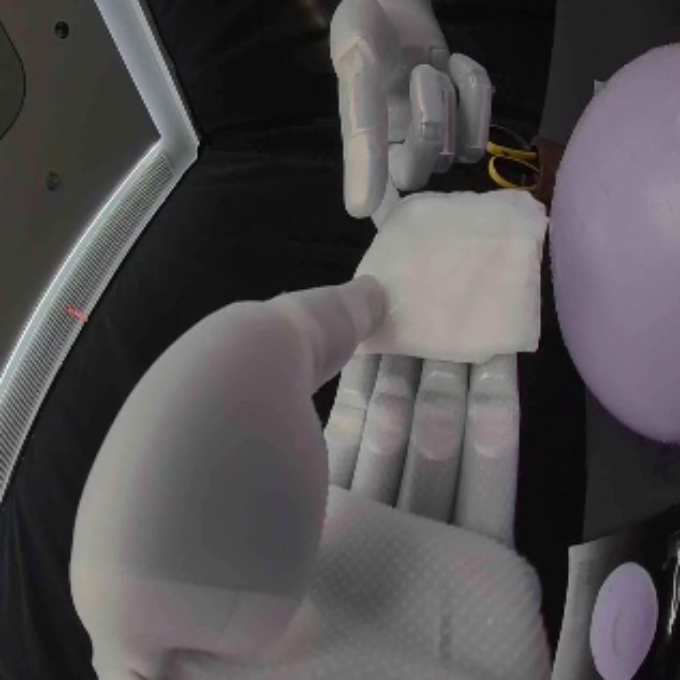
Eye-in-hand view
Operator: Estimate depth: pixel (58, 170). I need it in mm.
Robot: 726 mm.
Operator: depth from camera for pixel (230, 119)
I need it in mm.
Robot: 1164 mm.
Operator: Where along the depth axis is pixel (159, 196), counting from the camera (mm)?
Robot: 1196 mm.
